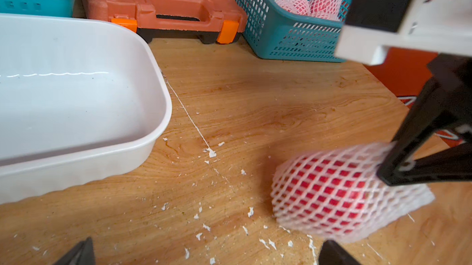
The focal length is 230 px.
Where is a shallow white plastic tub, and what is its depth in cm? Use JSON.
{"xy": [25, 106], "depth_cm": 23.3}
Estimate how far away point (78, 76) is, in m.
0.274
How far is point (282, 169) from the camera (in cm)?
23.6
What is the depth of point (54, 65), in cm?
25.8
